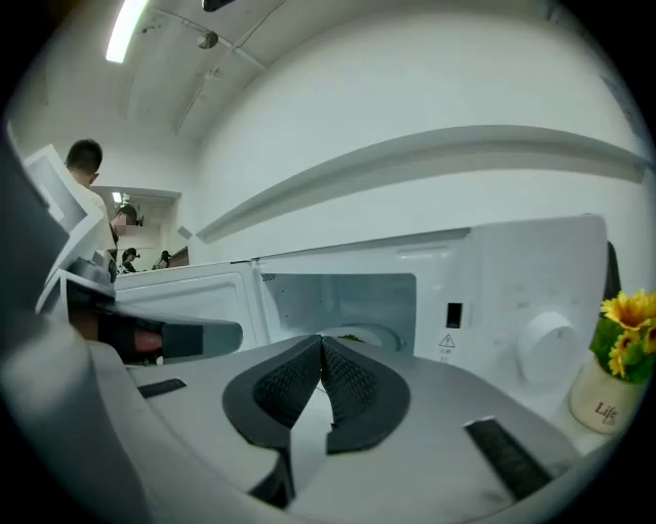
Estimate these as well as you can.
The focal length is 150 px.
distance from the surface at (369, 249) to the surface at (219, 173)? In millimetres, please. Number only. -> 1969
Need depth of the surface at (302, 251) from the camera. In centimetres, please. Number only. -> 20.7
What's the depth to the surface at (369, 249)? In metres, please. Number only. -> 0.144
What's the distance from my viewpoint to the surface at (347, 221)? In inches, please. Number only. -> 35.3
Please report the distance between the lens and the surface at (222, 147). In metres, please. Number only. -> 1.348
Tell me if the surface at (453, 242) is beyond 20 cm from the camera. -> no
